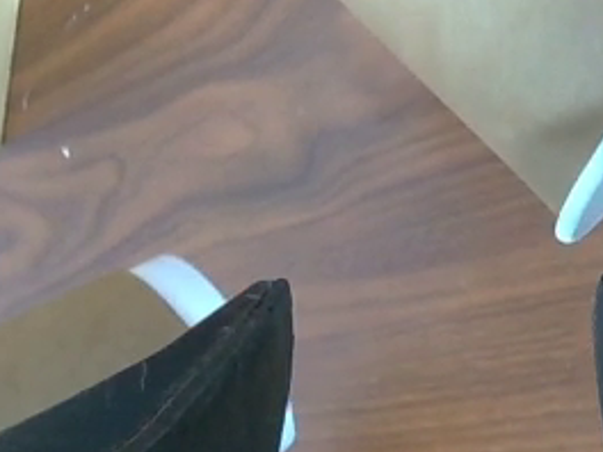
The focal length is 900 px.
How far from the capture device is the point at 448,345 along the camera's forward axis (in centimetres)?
33.3

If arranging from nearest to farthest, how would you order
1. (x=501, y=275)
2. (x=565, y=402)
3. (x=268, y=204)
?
(x=501, y=275), (x=565, y=402), (x=268, y=204)

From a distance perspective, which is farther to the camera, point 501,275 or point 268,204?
point 268,204

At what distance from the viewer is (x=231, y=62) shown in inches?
12.22

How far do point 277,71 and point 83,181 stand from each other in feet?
0.479

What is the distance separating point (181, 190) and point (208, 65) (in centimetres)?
7.1

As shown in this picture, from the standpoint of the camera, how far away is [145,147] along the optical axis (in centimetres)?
37.0

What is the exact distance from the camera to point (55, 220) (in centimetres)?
45.0

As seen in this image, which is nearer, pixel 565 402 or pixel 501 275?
pixel 501 275

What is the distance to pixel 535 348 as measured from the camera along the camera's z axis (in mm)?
306

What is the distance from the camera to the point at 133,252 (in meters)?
0.426

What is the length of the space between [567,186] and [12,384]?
0.125 meters

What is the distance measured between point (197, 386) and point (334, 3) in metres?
0.186

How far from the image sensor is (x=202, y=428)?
102mm

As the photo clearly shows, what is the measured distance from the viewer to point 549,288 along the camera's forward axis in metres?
0.285

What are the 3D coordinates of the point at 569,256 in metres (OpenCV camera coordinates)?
(0.083, 0.010, 0.272)

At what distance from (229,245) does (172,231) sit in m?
0.032

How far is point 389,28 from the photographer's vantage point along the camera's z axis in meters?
0.170

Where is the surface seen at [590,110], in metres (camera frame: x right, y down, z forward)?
(0.045, -0.018, 0.134)

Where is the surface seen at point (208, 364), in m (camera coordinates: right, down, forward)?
(-0.011, 0.016, 0.111)

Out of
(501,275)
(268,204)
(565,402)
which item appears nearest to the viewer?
(501,275)

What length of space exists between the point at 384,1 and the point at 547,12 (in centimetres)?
3.8
